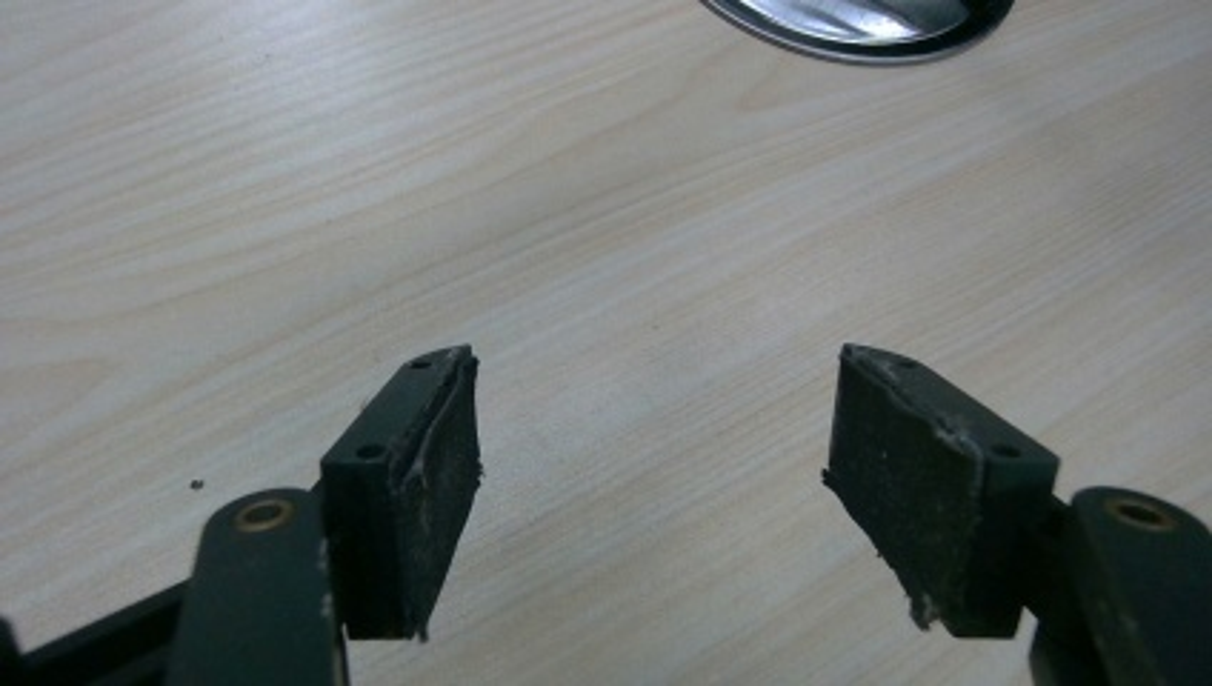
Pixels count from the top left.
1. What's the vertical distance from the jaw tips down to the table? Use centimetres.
The tips are 5.2 cm up.
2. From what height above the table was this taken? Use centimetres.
The camera is at 15.8 cm.
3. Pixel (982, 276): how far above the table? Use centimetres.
Its height is 0.0 cm.
